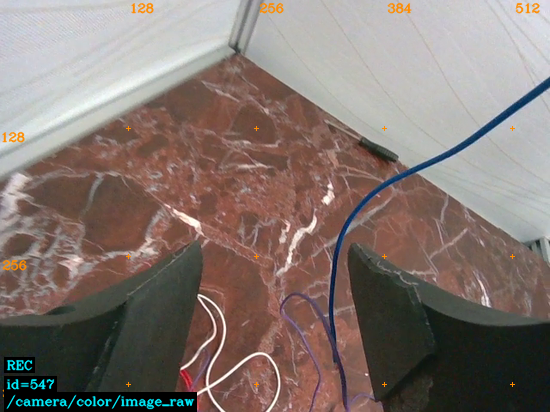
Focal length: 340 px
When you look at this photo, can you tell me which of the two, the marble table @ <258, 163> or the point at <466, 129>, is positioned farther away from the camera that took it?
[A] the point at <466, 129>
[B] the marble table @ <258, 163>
A
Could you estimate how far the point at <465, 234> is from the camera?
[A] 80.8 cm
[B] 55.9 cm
B
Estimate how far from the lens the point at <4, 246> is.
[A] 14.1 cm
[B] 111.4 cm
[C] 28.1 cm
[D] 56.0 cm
C
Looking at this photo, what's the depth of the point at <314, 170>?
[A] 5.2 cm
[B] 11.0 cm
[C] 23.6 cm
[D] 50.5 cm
D
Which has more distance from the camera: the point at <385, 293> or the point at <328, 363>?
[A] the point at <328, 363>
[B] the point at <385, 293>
A
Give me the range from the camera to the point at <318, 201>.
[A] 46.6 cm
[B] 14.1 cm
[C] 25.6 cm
A
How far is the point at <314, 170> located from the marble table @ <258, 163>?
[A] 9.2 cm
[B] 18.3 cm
A
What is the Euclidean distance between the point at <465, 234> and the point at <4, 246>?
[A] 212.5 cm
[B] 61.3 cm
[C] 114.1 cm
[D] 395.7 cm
B
